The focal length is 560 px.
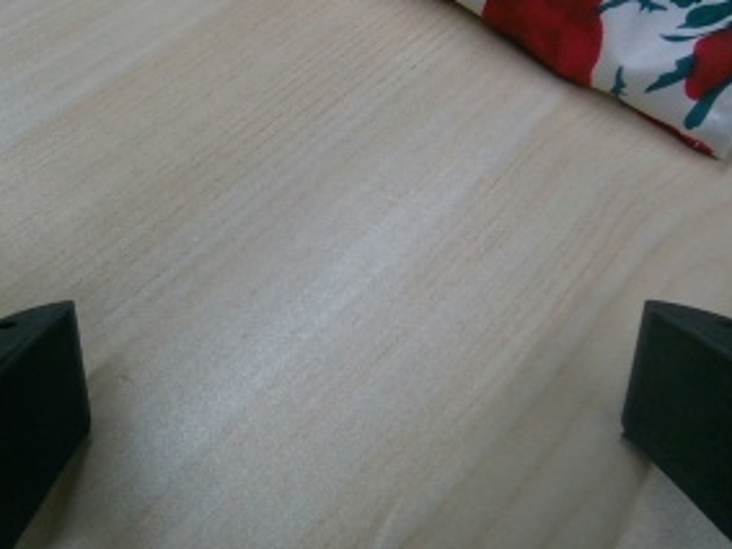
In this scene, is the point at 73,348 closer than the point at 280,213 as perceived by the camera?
Yes

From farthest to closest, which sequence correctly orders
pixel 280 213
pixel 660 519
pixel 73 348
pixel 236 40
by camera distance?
pixel 236 40
pixel 280 213
pixel 660 519
pixel 73 348

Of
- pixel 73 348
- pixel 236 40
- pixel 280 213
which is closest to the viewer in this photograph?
pixel 73 348

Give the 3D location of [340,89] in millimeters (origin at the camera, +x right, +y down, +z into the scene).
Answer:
(-6, -44, 133)

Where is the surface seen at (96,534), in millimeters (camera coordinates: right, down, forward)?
(-42, 41, 84)

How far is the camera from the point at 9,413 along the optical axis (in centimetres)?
6.0

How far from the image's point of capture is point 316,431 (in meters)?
0.095

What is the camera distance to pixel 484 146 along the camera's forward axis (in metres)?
0.128

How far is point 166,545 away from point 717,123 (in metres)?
0.138

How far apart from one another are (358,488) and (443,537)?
15 millimetres

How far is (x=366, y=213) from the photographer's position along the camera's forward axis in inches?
4.60

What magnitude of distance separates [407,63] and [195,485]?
0.348 ft

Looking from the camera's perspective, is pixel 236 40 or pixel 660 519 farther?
pixel 236 40

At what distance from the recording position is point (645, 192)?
12.6 cm

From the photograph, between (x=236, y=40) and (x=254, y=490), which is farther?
(x=236, y=40)

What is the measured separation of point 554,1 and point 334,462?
0.114 metres

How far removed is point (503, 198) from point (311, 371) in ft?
0.182

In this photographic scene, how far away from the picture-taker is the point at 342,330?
104 millimetres

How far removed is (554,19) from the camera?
0.136 meters

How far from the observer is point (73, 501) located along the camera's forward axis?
0.281ft

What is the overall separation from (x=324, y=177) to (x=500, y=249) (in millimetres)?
39

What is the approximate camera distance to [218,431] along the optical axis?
9.3 centimetres

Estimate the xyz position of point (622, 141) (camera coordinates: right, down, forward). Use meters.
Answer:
(0.057, -0.030, 0.133)
